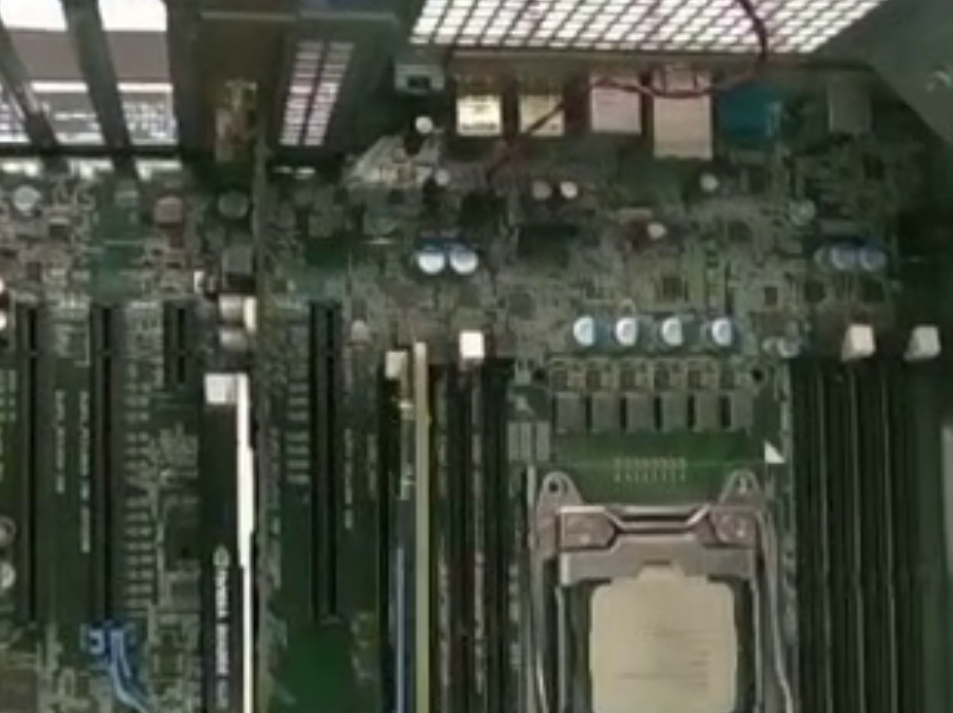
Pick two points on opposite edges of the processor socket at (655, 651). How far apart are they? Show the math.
Actual size ~ 7.4 cm
Endpoints: (532, 651), (781, 651)
Size in pixels = 781 - 532 = 249 px
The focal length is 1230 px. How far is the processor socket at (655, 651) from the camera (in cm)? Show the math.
Distance from the camera = focal length * actual size / size in pixels = 1230 * 7.4 / 249 = 36.6 cm
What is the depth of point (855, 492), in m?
0.36
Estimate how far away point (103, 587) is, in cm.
33.5
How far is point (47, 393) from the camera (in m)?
0.34
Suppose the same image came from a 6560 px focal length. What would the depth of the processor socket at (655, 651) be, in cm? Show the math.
Distance from the camera = focal length * actual size / size in pixels = 6560 * 7.4 / 249 = 195.0 cm
